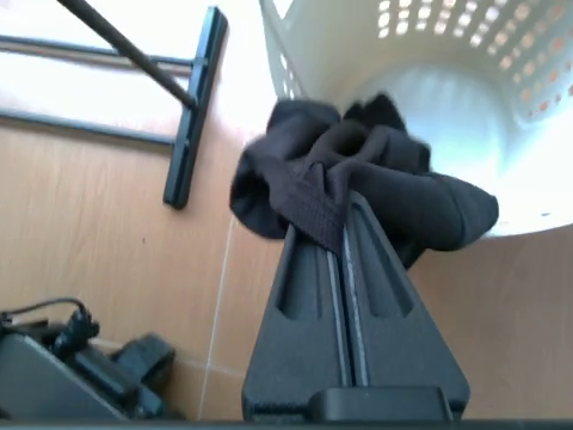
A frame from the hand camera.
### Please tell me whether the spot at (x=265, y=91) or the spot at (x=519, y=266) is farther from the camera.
The spot at (x=265, y=91)

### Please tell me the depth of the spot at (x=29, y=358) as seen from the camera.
0.50m

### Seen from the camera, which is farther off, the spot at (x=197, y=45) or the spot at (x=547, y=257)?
The spot at (x=197, y=45)

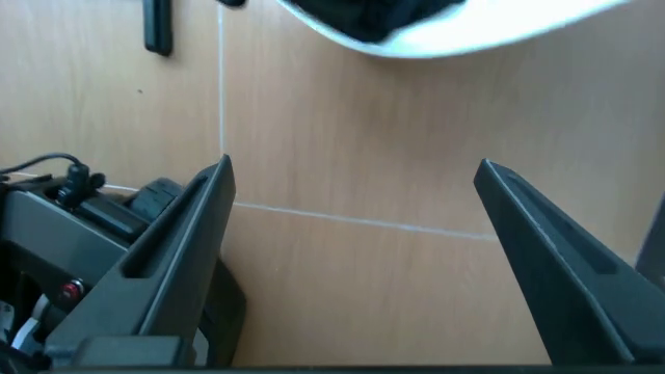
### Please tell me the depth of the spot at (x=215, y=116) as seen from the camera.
0.64m

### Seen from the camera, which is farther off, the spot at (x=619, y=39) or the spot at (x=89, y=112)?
The spot at (x=89, y=112)

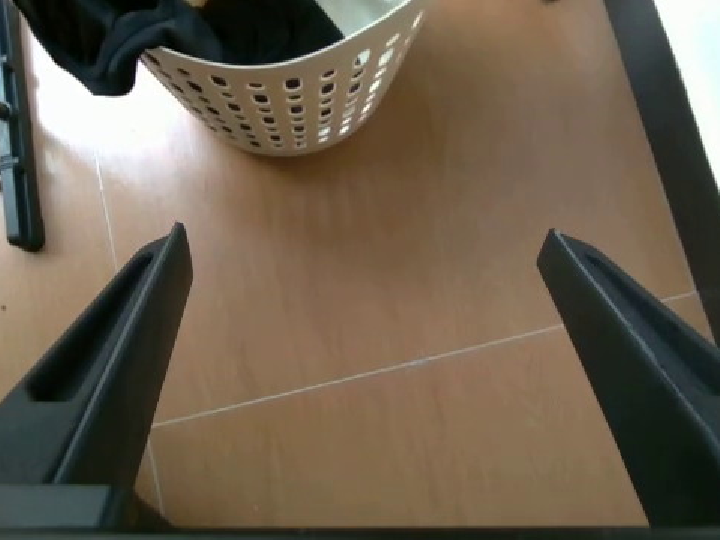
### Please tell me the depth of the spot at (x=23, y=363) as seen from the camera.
0.64m

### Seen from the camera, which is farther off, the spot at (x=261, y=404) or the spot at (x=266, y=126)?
The spot at (x=261, y=404)

